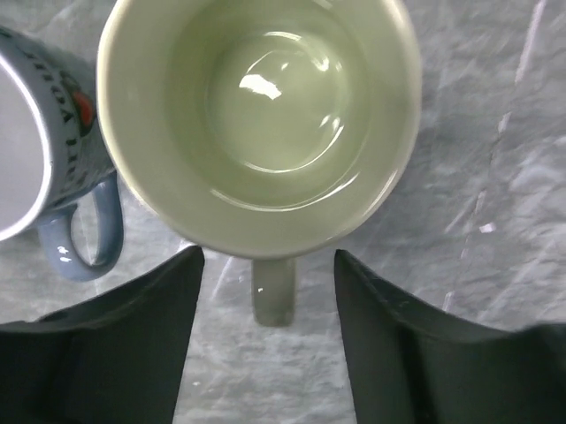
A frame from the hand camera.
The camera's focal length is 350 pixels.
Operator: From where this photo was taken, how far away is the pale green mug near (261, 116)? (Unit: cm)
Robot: 17.7 cm
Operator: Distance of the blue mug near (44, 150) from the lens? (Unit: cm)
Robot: 9.9 cm
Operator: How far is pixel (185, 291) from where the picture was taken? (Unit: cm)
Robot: 12.5 cm
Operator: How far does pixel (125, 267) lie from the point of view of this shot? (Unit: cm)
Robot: 21.0 cm
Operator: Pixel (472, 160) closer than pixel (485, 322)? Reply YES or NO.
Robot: YES
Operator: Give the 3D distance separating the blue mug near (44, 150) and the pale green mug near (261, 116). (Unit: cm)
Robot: 10.3 cm
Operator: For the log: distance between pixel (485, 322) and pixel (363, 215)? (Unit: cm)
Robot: 16.3 cm
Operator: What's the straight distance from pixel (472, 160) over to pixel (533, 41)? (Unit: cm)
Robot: 5.9 cm
